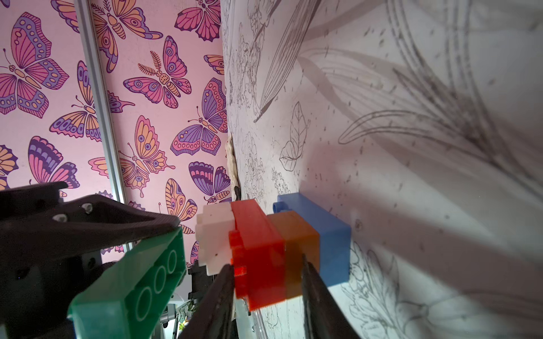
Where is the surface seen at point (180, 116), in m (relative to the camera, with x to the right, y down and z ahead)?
(-0.311, -0.164, 0.683)

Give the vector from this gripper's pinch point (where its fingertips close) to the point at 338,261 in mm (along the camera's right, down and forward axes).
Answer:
(38, -3, 8)

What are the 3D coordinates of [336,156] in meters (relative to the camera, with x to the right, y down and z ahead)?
(0.040, -0.005, 0.109)

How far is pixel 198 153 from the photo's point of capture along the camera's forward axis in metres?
0.729

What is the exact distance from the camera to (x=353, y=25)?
90 mm

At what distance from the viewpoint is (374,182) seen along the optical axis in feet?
0.282

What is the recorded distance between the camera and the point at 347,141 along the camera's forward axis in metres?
0.100

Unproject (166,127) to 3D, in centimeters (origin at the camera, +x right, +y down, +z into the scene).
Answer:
(-35.6, -12.7, 67.8)

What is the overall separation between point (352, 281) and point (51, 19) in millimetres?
898

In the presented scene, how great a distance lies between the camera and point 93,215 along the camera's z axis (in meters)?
0.136

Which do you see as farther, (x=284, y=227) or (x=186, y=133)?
(x=186, y=133)

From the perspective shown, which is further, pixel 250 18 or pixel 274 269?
pixel 250 18

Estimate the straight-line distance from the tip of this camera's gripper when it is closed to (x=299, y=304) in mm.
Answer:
116

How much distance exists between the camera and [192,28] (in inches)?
25.14

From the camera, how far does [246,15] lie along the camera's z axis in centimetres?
28.6

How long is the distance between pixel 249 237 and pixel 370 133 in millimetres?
74

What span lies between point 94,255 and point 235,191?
33.8cm

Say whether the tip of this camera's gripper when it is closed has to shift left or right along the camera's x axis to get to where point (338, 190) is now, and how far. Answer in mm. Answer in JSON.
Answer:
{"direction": "right", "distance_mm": 41}

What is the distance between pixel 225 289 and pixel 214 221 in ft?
0.145

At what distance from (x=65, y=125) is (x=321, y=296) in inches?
33.67

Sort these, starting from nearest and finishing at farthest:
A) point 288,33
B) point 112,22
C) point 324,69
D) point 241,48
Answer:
1. point 324,69
2. point 288,33
3. point 241,48
4. point 112,22

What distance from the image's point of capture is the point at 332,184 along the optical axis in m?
0.116

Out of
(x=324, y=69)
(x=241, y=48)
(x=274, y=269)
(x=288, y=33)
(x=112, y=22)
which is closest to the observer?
(x=274, y=269)

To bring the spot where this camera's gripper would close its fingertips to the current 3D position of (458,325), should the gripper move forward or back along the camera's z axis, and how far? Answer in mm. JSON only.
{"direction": "back", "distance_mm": 35}

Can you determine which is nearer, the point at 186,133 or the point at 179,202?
the point at 186,133

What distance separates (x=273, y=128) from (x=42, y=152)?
2.649ft

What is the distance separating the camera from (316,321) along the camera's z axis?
71 mm
